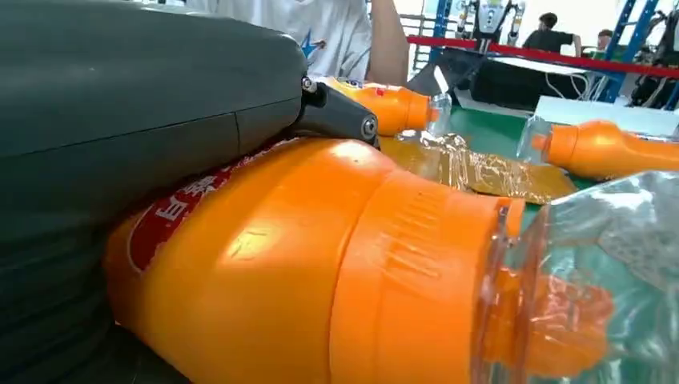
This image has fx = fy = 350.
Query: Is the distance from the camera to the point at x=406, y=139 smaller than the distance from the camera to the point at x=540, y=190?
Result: no
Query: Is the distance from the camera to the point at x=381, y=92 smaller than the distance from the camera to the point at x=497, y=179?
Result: no
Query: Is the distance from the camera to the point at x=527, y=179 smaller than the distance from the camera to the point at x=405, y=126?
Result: yes
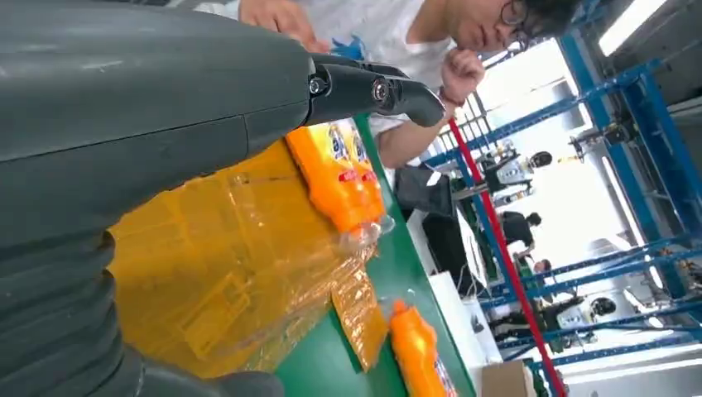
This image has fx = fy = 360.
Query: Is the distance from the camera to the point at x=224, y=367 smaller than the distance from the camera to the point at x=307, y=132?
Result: yes
